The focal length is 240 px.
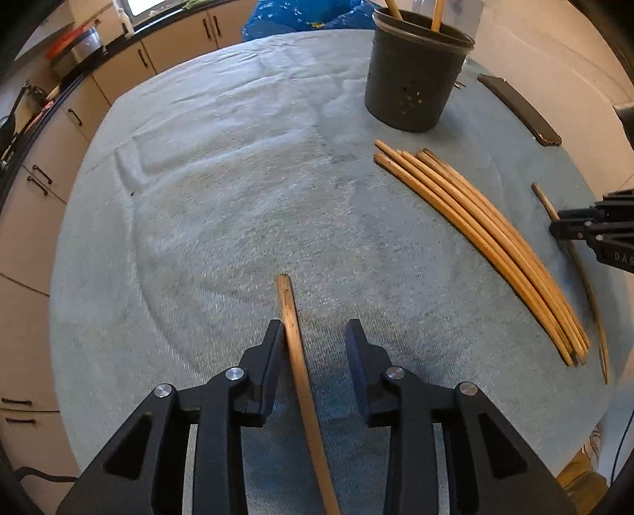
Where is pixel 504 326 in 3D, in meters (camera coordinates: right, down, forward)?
(0.126, 0.042, 0.122)

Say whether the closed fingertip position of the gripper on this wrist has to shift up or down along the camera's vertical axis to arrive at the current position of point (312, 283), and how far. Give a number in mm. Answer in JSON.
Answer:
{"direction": "up", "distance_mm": 24}

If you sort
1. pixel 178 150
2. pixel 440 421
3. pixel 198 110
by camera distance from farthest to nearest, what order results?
pixel 198 110, pixel 178 150, pixel 440 421

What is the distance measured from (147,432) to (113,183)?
0.789 feet

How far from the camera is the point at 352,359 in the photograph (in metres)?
0.101

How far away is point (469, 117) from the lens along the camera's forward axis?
0.196 m

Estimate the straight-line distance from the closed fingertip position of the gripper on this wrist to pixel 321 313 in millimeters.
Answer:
8

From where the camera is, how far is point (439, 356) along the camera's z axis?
120 millimetres

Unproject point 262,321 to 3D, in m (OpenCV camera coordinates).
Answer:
(-0.030, 0.032, 0.130)

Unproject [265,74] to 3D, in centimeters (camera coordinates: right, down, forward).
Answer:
(-6.1, -23.1, 22.6)

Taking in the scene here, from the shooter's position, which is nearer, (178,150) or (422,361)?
(422,361)

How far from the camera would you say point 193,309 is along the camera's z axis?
0.435 ft

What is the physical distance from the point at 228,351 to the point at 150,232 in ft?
0.357

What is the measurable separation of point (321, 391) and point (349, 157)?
0.519 feet

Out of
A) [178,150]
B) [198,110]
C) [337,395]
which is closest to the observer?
[337,395]

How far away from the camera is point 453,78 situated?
12.9 cm

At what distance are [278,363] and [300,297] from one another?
1.79 inches

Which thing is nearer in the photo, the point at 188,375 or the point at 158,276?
the point at 188,375

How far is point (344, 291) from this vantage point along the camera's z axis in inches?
5.32

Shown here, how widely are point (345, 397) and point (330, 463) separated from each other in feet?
0.137

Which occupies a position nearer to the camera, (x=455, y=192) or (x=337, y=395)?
(x=337, y=395)

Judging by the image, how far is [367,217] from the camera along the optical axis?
151mm

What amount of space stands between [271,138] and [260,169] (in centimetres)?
3.6

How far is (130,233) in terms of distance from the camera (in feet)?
0.502

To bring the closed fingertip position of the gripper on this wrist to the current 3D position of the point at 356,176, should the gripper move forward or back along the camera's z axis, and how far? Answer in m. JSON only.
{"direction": "forward", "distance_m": 0.033}

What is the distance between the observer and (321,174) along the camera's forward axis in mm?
164

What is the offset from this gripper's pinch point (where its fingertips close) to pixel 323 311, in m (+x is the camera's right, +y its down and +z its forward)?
(0.004, -0.009, 0.001)
